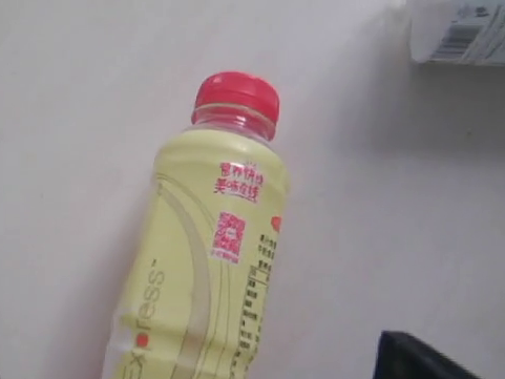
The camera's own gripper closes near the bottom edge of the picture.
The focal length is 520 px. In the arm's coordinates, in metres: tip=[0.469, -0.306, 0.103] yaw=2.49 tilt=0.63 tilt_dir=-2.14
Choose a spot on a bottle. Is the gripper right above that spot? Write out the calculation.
Bottle: at (184, 341)
Going straight down, the gripper lands at: (202, 367)
Offset right in the image ≈ -0.007 m
Offset up in the image ≈ 0.009 m
Image right, in the arm's axes = (cos(yaw), sin(yaw)) = (cos(2.49), sin(2.49)) = (-0.795, 0.606)
Image up, in the arm's axes = (-sin(yaw), cos(yaw)) = (-0.606, -0.795)
Move = offset right * image right + offset up * image up = -0.007 * (-0.795, 0.606) + 0.009 * (-0.606, -0.795) = (0.000, -0.011) m
Target = tip + move = (0.469, -0.306) + (0.000, -0.011) = (0.469, -0.317) m
Length of the move = sqrt(0.000^2 + (-0.011)^2) = 0.011 m
Lined up (within 0.02 m)? 0.011 < 0.02, so yes
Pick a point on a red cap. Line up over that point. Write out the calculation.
Red cap: at (237, 88)
Going straight down, the gripper lands at: (202, 367)
Offset right in the image ≈ 0.016 m
Offset up in the image ≈ 0.121 m
Image right, in the arm's axes = (cos(yaw), sin(yaw)) = (cos(2.49), sin(2.49)) = (-0.795, 0.606)
Image up, in the arm's axes = (-sin(yaw), cos(yaw)) = (-0.606, -0.795)
Move = offset right * image right + offset up * image up = 0.016 * (-0.795, 0.606) + 0.121 * (-0.606, -0.795) = (-0.086, -0.086) m
Target = tip + move = (0.469, -0.306) + (-0.086, -0.086) = (0.383, -0.392) m
Length of the move = sqrt((-0.086)^2 + (-0.086)^2) = 0.122 m
Already lined up (within 0.02 m)? 0.122 >= 0.02, so no
